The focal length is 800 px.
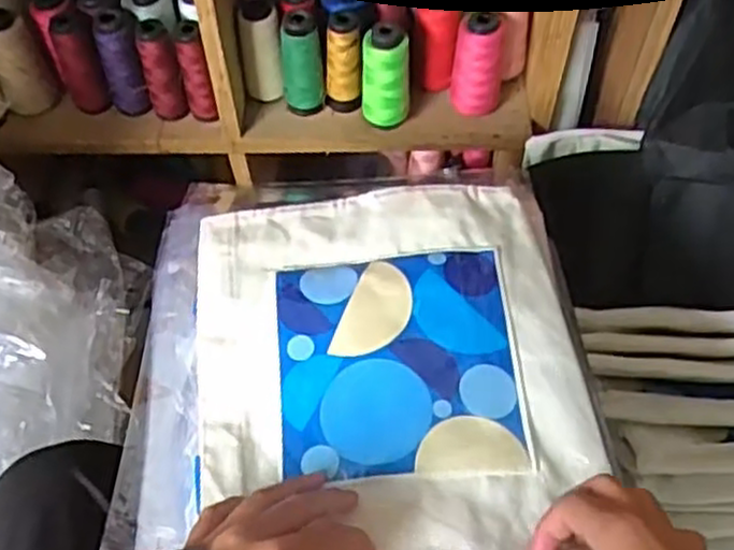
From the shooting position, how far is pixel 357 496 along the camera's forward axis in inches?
18.75

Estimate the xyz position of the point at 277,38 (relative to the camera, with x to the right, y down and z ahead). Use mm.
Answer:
(-93, -246, 826)

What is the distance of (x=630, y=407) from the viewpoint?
0.735 m

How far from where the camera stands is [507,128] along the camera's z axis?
0.885 meters

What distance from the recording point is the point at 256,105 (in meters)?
0.894

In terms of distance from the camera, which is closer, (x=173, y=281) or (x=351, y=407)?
(x=351, y=407)

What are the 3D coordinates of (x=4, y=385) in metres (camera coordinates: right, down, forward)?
(-0.302, 0.092, 0.655)

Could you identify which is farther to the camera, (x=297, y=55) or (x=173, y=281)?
(x=297, y=55)

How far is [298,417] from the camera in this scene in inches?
19.83

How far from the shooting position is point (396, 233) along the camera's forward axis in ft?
1.880

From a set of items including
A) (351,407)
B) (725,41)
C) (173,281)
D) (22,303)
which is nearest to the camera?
(351,407)

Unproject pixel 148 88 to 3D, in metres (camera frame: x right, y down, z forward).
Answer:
(-0.237, -0.202, 0.859)

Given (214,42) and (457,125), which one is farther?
(457,125)

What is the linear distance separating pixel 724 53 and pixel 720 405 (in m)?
0.339

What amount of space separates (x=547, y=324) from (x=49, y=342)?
439 mm

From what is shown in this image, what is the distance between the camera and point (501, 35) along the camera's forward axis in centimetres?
80.9

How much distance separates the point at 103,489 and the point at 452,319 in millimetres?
249

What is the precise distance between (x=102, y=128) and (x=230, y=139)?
15.7 cm

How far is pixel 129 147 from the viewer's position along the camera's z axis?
90.3 centimetres

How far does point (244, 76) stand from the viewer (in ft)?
2.851

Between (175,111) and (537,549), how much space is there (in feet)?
2.097

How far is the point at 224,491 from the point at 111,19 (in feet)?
1.778

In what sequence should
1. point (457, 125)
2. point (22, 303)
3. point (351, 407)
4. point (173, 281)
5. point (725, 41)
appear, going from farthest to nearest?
point (457, 125) → point (725, 41) → point (22, 303) → point (173, 281) → point (351, 407)
